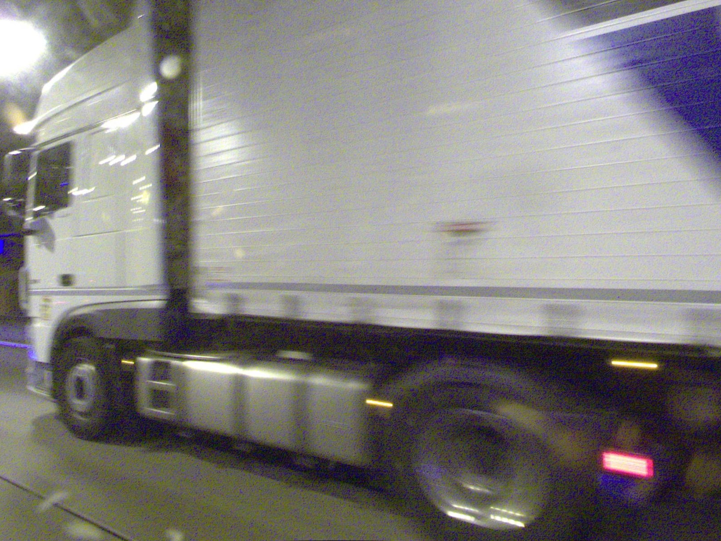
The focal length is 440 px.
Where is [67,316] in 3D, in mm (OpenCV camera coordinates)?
(-3002, 452, 4358)

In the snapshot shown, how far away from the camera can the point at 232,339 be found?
3291 mm

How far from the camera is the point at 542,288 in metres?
2.15

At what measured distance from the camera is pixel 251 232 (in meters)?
4.05

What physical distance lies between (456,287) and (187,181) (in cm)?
235

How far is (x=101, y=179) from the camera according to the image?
4044 millimetres

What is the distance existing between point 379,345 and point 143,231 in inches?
91.6

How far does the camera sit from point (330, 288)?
8.87 ft

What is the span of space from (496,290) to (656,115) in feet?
3.22

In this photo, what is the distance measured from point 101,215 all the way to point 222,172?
1.61 metres

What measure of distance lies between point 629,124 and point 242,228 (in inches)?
116

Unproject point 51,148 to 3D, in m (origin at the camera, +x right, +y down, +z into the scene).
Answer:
(-2.85, -1.08, 3.93)

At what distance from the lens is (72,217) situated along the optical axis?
4201 mm

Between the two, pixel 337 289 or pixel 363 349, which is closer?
pixel 337 289

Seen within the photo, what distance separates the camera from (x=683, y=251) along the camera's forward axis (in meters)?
1.94

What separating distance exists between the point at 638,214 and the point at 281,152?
208cm

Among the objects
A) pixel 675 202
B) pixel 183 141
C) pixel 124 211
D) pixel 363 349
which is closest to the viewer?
pixel 675 202

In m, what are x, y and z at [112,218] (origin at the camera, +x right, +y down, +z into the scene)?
(-2.30, -0.46, 3.98)

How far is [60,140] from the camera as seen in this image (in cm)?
401

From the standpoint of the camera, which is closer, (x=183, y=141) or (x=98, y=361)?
(x=183, y=141)

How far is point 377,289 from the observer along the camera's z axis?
8.20ft

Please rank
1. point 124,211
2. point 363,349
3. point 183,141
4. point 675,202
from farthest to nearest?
point 363,349 → point 124,211 → point 183,141 → point 675,202

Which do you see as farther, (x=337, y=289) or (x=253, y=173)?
(x=253, y=173)
